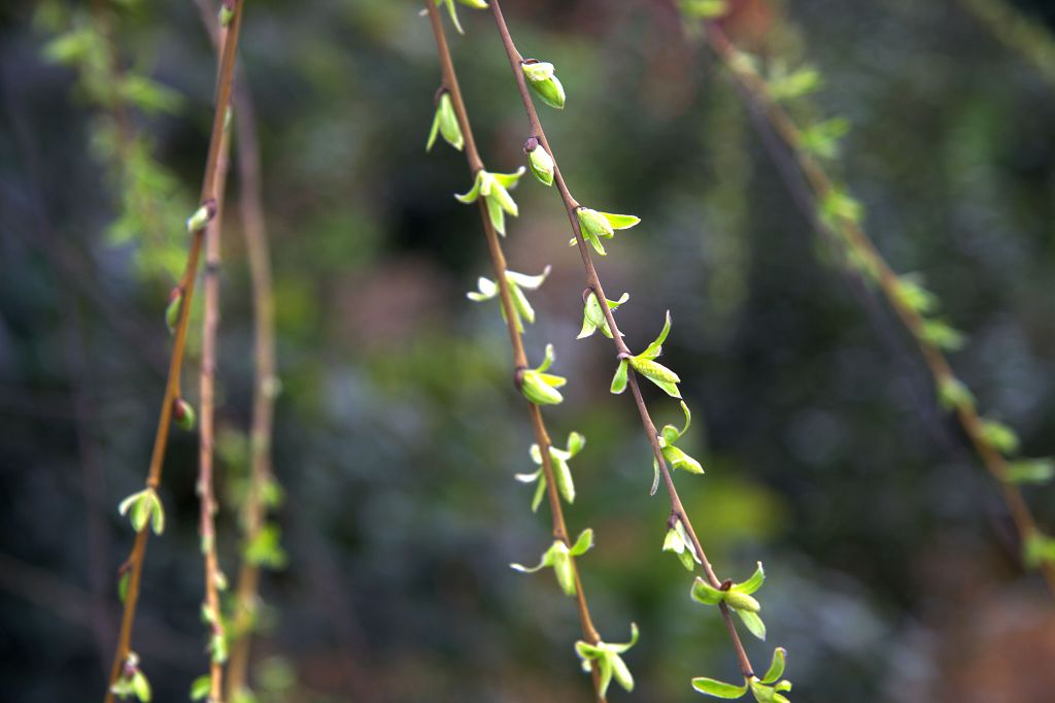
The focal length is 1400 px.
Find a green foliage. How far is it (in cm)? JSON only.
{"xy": [751, 684], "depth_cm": 28.8}
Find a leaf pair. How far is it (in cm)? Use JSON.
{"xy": [674, 450], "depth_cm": 30.6}
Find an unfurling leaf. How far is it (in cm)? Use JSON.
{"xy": [609, 661], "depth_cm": 30.2}
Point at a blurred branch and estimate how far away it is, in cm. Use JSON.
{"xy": [208, 411], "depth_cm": 36.8}
